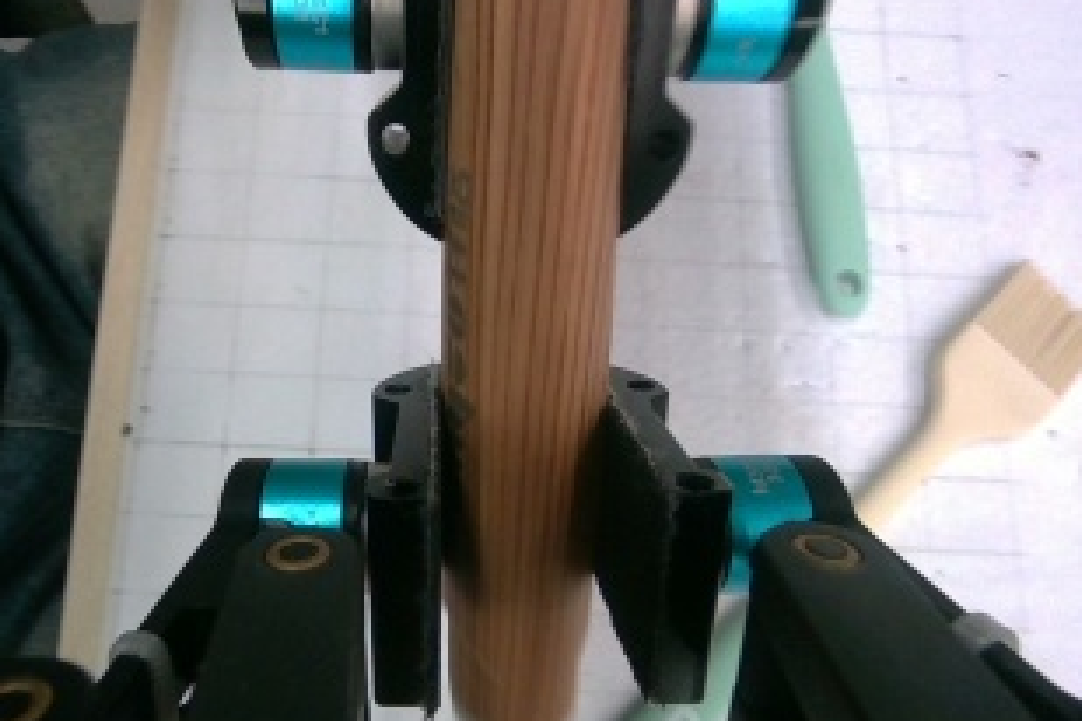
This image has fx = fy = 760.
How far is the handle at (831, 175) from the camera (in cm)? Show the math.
Physical size ~ 1.9 cm
Edge pixels: (798, 180), (860, 171)
Apparent size = sqrt((860 - 798)**2 + (180 - 171)**2) = 63 px
Distance = focal length * physical size / apparent size = 760 * 1.9 / 63 = 22.9 cm
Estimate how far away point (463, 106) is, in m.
0.08
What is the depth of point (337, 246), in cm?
21.7
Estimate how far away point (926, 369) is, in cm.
21.3
